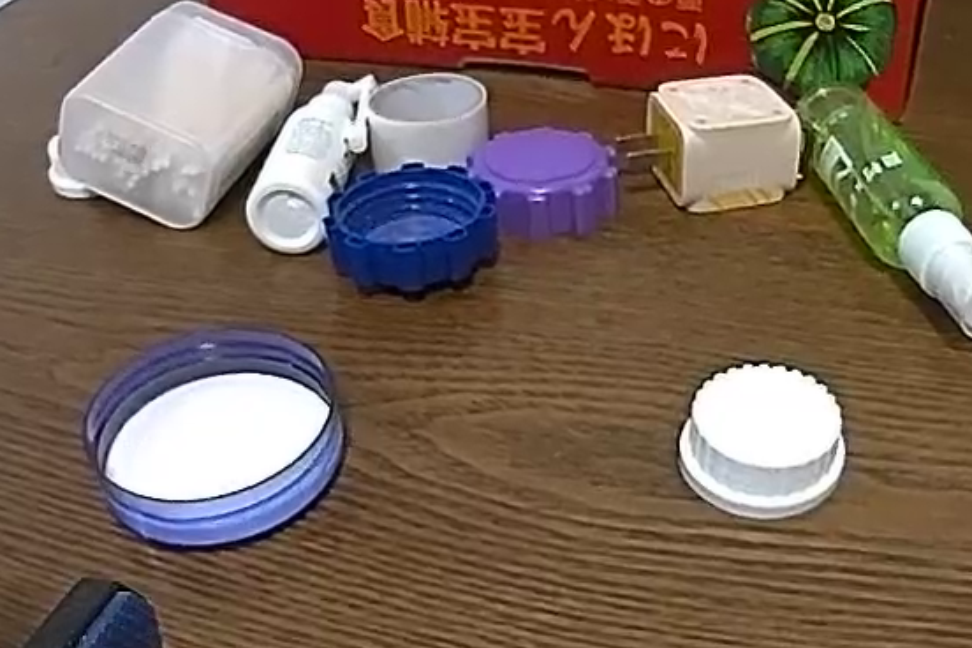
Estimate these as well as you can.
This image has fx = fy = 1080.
As far as I can tell, the white ribbed cap at (763, 444) is 0.25 meters from the camera.
Width-wise, the white ribbed cap at (763, 444) comes in at 0.04 meters.
As the crow flies, the white bottle at (312, 150) to the white ribbed cap at (763, 444) is 0.18 meters.
In camera coordinates, the white bottle at (312, 150) has a depth of 0.35 meters.
